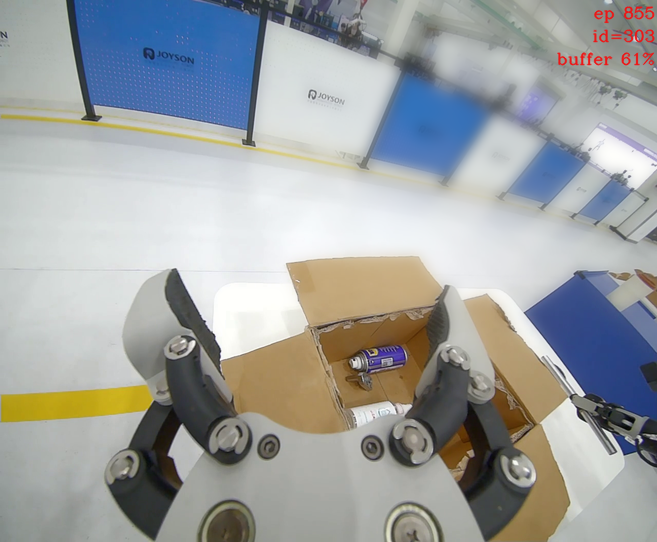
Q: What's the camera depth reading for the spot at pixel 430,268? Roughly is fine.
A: 217 cm
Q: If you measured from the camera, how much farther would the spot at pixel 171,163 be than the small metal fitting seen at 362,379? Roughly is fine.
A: 150 cm
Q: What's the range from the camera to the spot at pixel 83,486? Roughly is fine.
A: 64 cm
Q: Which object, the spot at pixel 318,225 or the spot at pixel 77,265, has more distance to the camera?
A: the spot at pixel 318,225
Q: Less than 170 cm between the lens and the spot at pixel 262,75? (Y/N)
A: N
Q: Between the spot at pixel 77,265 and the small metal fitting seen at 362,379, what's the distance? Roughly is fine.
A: 150 cm
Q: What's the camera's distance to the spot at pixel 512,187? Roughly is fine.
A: 446 cm
